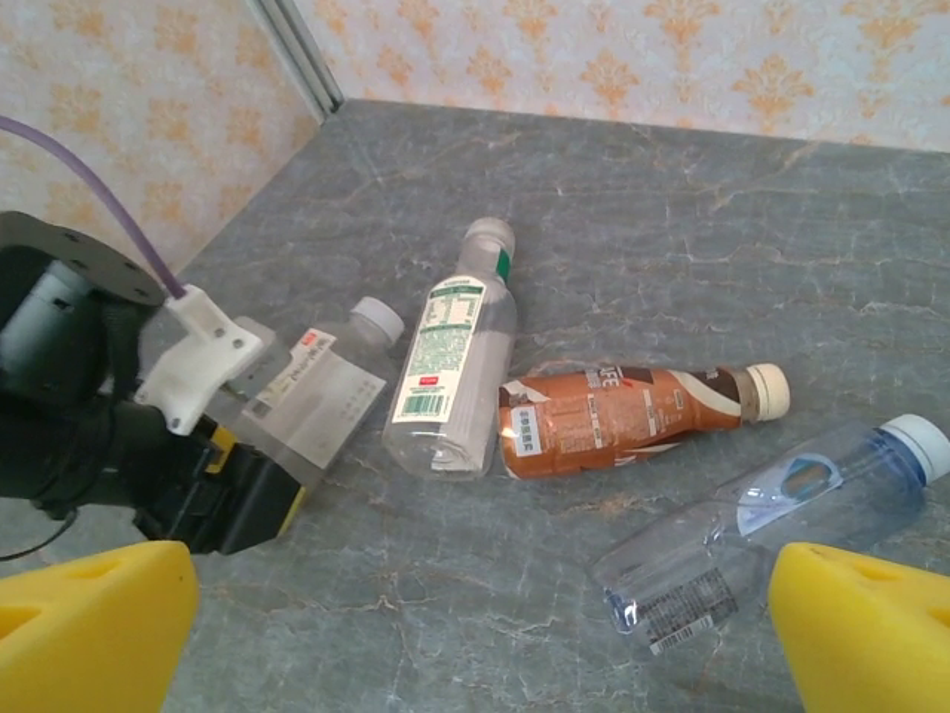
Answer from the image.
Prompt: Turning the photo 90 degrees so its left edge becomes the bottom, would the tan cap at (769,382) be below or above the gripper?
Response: above

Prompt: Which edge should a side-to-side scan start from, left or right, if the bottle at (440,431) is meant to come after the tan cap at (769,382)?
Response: right

